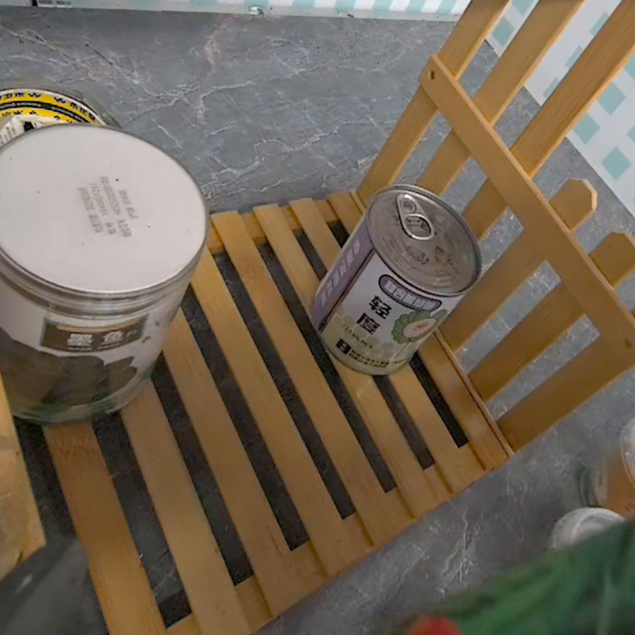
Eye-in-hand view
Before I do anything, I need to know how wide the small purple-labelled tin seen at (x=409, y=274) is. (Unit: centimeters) 6.8cm
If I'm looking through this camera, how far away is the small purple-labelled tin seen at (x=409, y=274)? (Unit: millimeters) 340mm
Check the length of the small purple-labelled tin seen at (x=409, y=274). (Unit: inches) 4.3in
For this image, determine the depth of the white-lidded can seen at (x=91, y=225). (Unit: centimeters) 24.3cm
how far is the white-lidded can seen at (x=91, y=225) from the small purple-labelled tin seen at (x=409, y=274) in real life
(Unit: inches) 6.3in
